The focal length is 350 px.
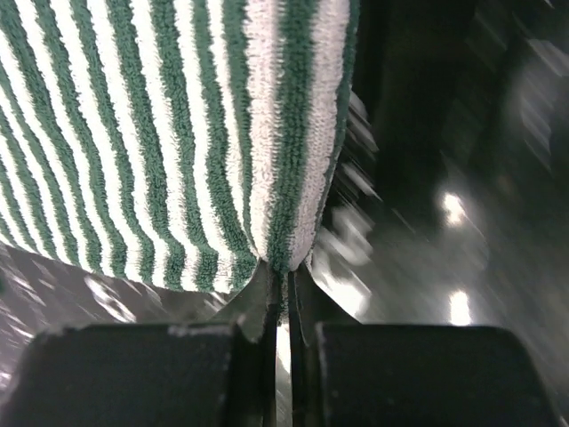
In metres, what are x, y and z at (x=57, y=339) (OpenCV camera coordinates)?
(-0.022, 0.012, 0.033)

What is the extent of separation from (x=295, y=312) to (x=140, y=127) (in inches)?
3.90

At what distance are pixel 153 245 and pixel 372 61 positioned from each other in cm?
12.3

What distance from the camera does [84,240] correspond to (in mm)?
176

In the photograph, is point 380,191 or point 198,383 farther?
point 380,191

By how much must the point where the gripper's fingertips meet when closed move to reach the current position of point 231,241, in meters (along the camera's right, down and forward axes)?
(-0.023, -0.009, 0.003)

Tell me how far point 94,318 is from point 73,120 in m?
0.175

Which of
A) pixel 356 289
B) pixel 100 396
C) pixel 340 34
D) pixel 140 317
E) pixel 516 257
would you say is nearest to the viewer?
pixel 100 396

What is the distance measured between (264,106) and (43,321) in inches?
12.11

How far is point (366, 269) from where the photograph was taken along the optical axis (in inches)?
5.95

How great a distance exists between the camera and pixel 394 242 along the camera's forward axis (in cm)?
14.0

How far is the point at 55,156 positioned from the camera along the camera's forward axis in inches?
6.21

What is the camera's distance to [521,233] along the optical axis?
0.120 meters

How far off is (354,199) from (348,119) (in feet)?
0.103

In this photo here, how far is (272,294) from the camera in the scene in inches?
3.98

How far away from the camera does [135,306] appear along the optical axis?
0.233 metres

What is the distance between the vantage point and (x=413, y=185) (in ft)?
0.410

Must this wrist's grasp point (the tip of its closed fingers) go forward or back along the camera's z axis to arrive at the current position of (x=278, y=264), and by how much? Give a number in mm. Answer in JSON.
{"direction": "back", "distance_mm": 23}

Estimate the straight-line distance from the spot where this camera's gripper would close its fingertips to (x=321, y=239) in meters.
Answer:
0.019

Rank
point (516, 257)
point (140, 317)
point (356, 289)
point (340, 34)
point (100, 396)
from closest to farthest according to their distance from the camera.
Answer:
point (100, 396), point (340, 34), point (516, 257), point (356, 289), point (140, 317)

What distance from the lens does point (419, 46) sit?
103mm

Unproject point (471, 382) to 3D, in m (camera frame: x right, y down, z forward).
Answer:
(0.016, 0.015, 0.031)

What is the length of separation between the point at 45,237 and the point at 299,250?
14.4 cm

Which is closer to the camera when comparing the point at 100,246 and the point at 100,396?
the point at 100,396

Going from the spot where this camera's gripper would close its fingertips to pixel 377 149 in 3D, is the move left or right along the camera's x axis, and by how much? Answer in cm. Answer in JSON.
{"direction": "right", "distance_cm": 3.3}

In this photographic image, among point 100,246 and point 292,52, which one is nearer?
point 292,52

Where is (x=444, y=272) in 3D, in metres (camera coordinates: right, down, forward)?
(0.063, 0.022, 0.139)
